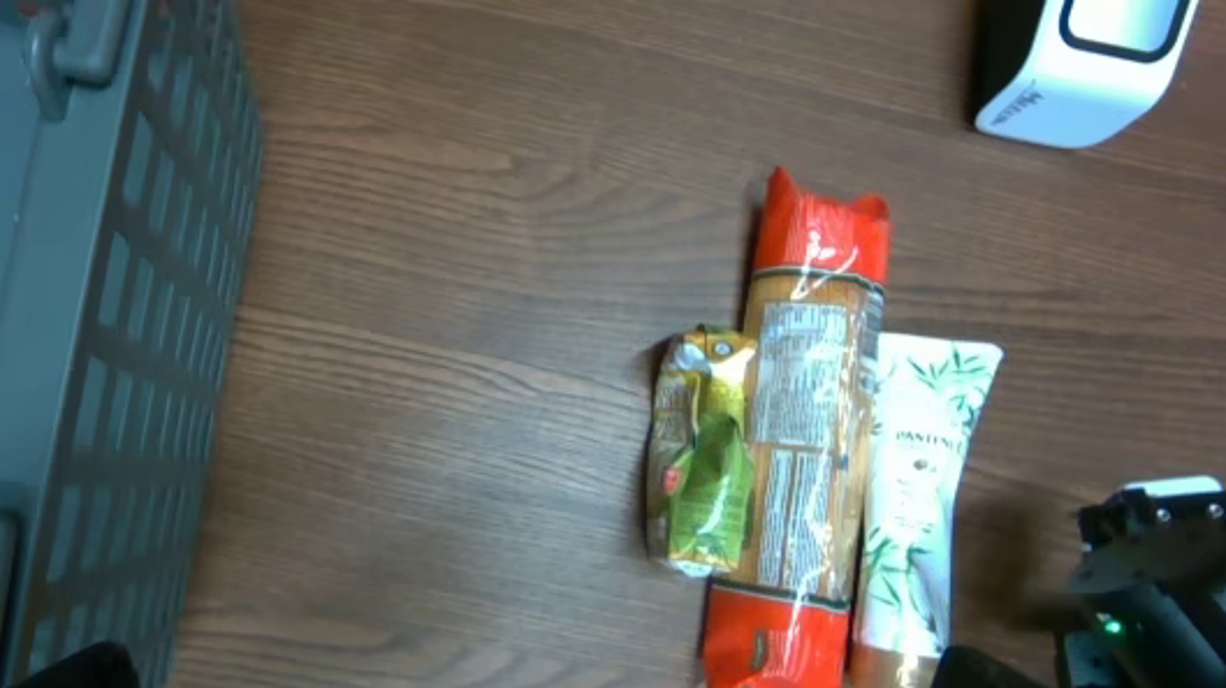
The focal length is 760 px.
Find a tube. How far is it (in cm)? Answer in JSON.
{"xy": [939, 371], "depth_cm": 44.1}
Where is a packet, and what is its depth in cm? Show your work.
Location: (701, 471)
Opposite edges: (701, 327), (701, 575)
Apparent size = 575 - 327 = 248 px
Actual size ≈ 12.8 cm
Distance from the camera = focal length × actual size / apparent size = 760 × 12.8 / 248 = 39.2 cm
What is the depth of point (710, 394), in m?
0.39
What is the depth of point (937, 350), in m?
0.45
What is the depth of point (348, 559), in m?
0.42
